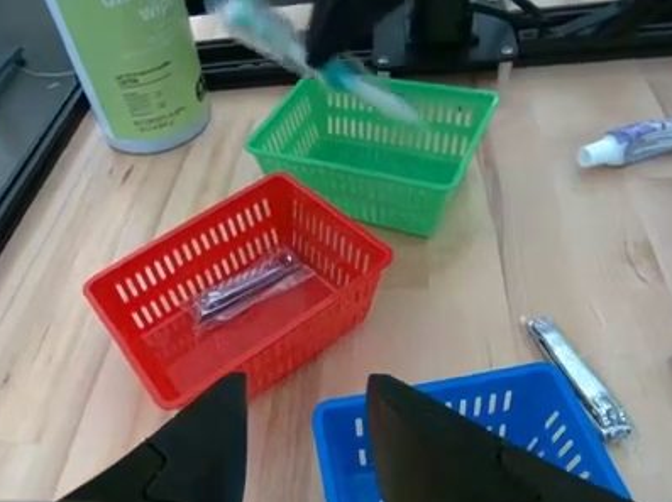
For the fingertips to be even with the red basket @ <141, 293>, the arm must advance 9.3 in.
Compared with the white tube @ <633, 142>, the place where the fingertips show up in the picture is lower.
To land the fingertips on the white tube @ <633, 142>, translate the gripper 10.0 in right, 1.3 in up and 12.0 in forward.
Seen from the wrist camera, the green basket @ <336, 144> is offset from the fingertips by 2.1 in right.
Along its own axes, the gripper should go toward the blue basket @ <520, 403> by 4.4 in right and 2.9 in down.
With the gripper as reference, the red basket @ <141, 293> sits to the left.
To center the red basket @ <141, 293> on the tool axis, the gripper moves 3.4 in left and 2.2 in down.
